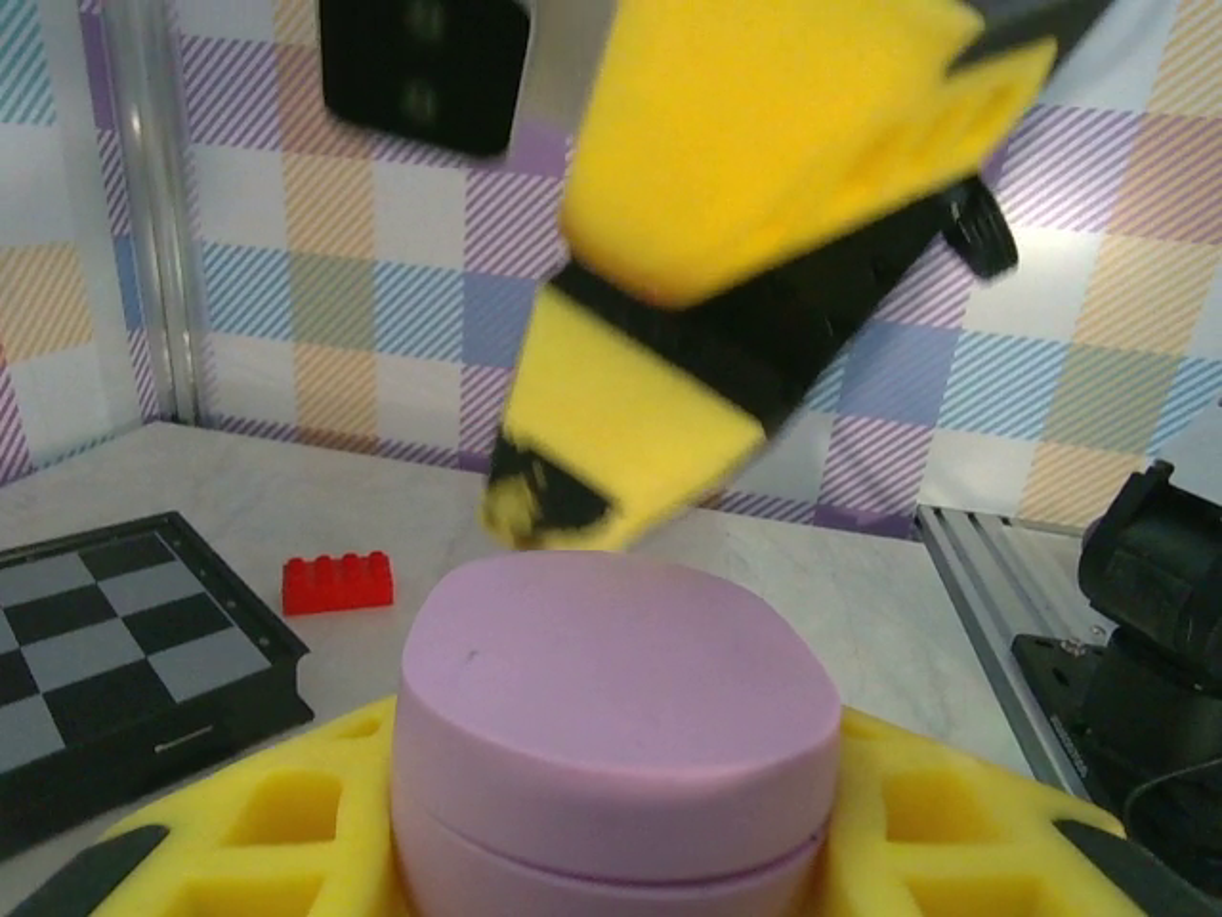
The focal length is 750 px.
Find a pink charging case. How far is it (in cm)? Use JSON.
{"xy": [617, 726], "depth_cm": 5.3}
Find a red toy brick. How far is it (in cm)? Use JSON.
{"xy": [325, 583], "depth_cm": 44.9}
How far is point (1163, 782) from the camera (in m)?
0.35
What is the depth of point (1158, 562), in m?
0.33
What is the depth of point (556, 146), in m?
0.64
